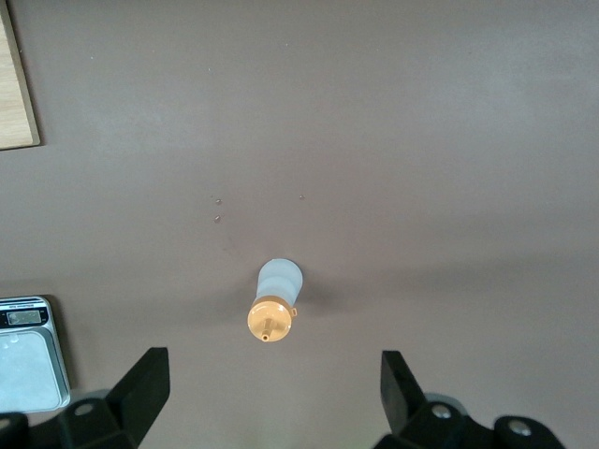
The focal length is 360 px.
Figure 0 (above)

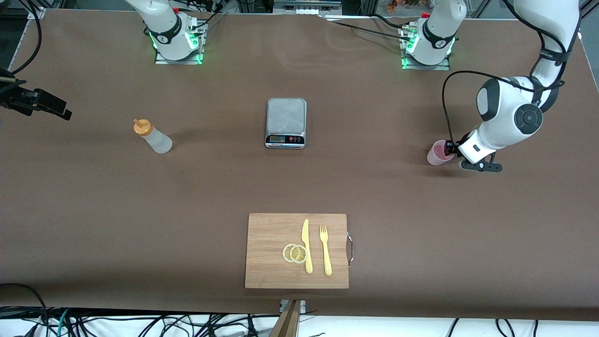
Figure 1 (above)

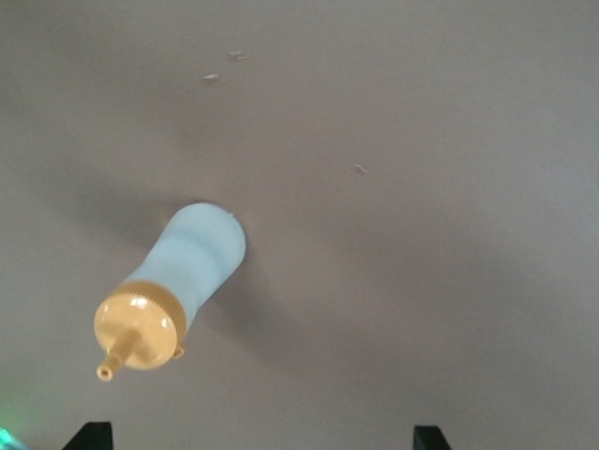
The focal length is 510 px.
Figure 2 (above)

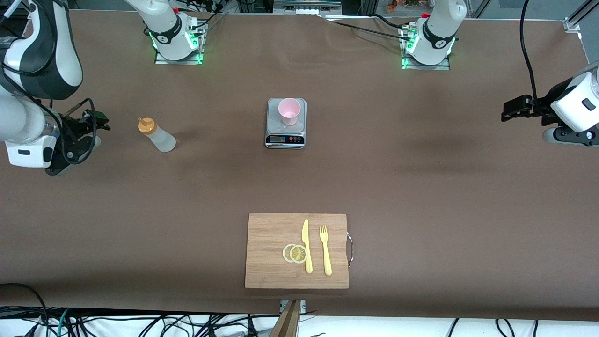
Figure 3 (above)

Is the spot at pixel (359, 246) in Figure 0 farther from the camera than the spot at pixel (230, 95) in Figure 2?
yes

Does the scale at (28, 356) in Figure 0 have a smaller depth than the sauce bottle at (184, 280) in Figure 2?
no

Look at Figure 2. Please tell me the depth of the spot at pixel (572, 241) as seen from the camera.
0.414 m

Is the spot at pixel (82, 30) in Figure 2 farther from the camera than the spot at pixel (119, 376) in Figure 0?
no

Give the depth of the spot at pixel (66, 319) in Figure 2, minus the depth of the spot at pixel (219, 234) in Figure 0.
-0.076 m

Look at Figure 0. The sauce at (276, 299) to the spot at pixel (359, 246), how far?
0.191 m

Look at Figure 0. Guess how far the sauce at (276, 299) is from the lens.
0.438 m

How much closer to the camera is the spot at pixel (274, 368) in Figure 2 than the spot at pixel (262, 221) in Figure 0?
0.079 m

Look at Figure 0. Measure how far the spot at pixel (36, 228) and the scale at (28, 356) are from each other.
0.209 m

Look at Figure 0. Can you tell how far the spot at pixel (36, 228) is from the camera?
0.583 m

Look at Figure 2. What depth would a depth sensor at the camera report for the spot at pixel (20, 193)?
0.459 m

